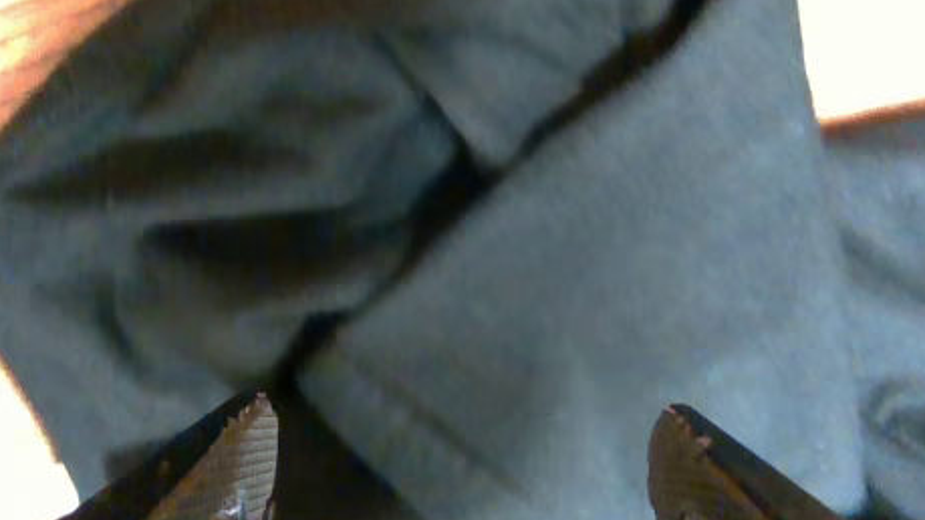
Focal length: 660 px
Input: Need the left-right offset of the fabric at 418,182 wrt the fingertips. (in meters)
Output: 0.011 meters left
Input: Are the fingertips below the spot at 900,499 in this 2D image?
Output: no
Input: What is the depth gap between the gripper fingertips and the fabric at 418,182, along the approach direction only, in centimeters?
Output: 7.2 centimeters
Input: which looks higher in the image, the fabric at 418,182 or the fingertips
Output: the fabric at 418,182
